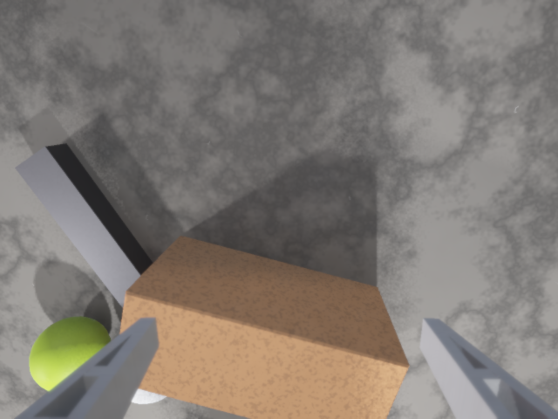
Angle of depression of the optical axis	73°
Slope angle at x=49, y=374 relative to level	9°
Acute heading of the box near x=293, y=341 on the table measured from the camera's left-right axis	14°
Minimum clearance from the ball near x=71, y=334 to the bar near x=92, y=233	2 centimeters
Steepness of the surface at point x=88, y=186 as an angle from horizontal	90°
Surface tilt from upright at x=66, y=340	29°
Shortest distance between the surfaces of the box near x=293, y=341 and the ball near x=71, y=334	3 centimeters
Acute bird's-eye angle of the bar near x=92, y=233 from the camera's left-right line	59°
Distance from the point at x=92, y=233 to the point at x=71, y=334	6 centimeters
